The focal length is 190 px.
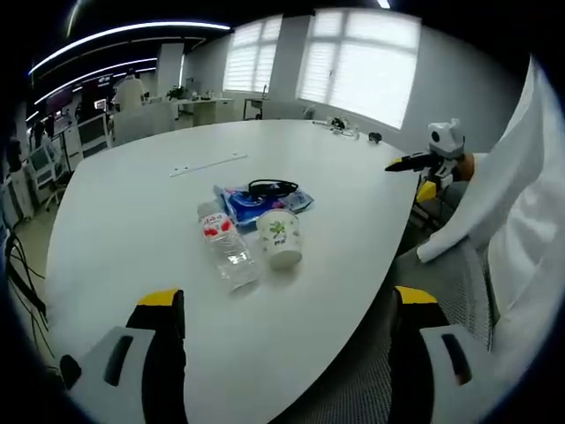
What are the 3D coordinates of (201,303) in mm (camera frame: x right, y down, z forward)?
(-121, 130, 218)

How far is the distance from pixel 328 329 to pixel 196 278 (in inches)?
8.23

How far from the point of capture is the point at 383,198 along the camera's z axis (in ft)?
1.89

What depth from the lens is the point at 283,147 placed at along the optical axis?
0.82 meters

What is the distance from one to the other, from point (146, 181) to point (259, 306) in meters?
0.47

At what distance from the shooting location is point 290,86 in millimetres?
2643

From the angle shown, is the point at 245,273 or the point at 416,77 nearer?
the point at 245,273

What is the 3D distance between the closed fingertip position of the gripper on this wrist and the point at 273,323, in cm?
13.8

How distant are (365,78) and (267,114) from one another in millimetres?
1536

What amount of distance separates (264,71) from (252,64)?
1.401ft

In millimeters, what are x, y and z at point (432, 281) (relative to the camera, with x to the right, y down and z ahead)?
(237, 116, 222)

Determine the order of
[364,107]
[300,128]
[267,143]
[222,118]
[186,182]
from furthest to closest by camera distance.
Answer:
[222,118] → [364,107] → [300,128] → [267,143] → [186,182]

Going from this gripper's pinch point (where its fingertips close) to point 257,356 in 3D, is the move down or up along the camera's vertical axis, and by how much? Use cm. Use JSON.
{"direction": "down", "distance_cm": 12.8}

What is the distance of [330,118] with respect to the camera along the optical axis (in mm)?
1805

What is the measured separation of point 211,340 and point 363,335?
215 millimetres

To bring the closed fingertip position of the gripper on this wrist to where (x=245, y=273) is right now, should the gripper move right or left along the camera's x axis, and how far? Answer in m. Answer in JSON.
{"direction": "left", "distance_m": 0.060}

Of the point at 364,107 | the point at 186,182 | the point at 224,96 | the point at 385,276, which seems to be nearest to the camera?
the point at 385,276

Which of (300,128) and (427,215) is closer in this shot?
(300,128)

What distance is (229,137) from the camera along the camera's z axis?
2.759 feet

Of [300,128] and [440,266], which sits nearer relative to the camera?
[440,266]

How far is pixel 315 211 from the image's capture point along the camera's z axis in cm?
44.3

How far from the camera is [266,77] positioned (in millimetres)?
2902

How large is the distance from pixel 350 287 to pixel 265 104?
1.71 meters

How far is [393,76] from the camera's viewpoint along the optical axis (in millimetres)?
1624

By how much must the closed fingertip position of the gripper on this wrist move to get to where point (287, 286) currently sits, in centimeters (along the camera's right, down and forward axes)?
(0.2, 6.6, 14.5)

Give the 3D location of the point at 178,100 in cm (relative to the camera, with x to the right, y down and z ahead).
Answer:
(-204.0, -206.3, 259.3)

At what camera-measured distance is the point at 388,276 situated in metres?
0.32
